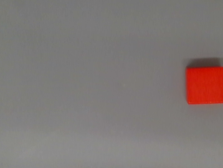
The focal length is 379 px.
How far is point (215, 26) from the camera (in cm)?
47.1
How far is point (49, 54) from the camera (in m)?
0.483
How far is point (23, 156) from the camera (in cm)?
49.7
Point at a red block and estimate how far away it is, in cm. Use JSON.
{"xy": [206, 85], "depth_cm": 46.1}
